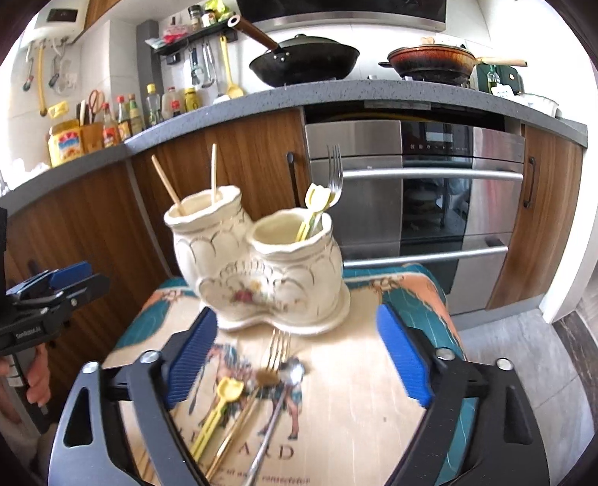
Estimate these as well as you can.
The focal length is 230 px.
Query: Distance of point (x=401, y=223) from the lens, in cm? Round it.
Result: 51 centimetres
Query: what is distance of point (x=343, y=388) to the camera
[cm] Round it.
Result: 18 centimetres
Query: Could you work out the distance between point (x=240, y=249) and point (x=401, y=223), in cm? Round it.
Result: 43 centimetres
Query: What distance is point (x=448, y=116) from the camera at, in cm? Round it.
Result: 41 centimetres
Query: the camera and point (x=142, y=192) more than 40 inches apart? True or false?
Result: false
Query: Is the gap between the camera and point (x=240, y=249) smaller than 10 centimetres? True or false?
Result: false
